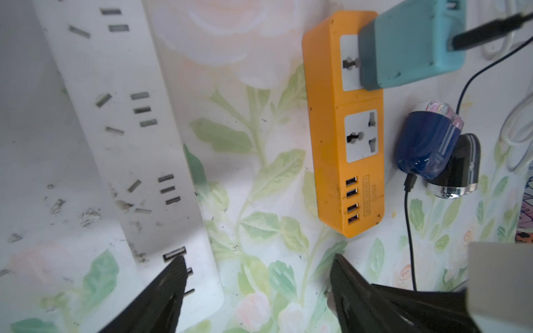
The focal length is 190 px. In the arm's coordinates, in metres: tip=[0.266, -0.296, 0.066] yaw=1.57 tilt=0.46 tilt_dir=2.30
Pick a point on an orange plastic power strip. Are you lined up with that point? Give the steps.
Orange plastic power strip: at (350, 183)
Where the gripper would land: (235, 216)
Gap right in the picture ≈ 0.092 m
Gap up in the picture ≈ 0.023 m
Picture right, in the arm's axes = (cos(yaw), sin(yaw)) = (cos(1.57), sin(1.57)) = (0.001, 1.000)
Picture up, in the arm's axes = (-sin(yaw), cos(yaw)) = (-1.000, 0.001)
Move = gap right × picture right + gap up × picture up = 0.092 × (0.001, 1.000) + 0.023 × (-1.000, 0.001) = (-0.023, 0.092) m
New position = tip + move = (0.266, -0.296) + (-0.023, 0.092) = (0.243, -0.204) m
Length of the move = √((-0.023)² + 0.092²) = 0.095 m
Lined up (within 0.02 m)? 0.095 ≥ 0.02, so no
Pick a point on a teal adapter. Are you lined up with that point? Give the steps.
Teal adapter: at (406, 52)
Where the gripper would land: (235, 216)
Gap right in the picture ≈ 0.088 m
Gap up in the picture ≈ 0.105 m
Picture right, in the arm's axes = (cos(yaw), sin(yaw)) = (cos(1.57), sin(1.57)) = (0.001, 1.000)
Picture up, in the arm's axes = (-sin(yaw), cos(yaw)) = (-1.000, 0.001)
Move = gap right × picture right + gap up × picture up = 0.088 × (0.001, 1.000) + 0.105 × (-1.000, 0.001) = (-0.105, 0.088) m
New position = tip + move = (0.266, -0.296) + (-0.105, 0.088) = (0.161, -0.208) m
Length of the move = √((-0.105)² + 0.088²) = 0.137 m
Lined up (within 0.02 m)? 0.137 ≥ 0.02, so no
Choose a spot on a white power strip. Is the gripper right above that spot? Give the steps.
White power strip: at (98, 36)
Where the gripper would land: (235, 216)
Gap right in the picture ≈ -0.066 m
Gap up in the picture ≈ 0.104 m
Picture right, in the arm's axes = (cos(yaw), sin(yaw)) = (cos(1.57), sin(1.57)) = (0.001, 1.000)
Picture up, in the arm's axes = (-sin(yaw), cos(yaw)) = (-1.000, 0.001)
Move = gap right × picture right + gap up × picture up = -0.066 × (0.001, 1.000) + 0.104 × (-1.000, 0.001) = (-0.104, -0.066) m
New position = tip + move = (0.266, -0.296) + (-0.104, -0.066) = (0.162, -0.362) m
Length of the move = √((-0.104)² + (-0.066)²) = 0.123 m
Lined up (within 0.02 m)? 0.123 ≥ 0.02, so no
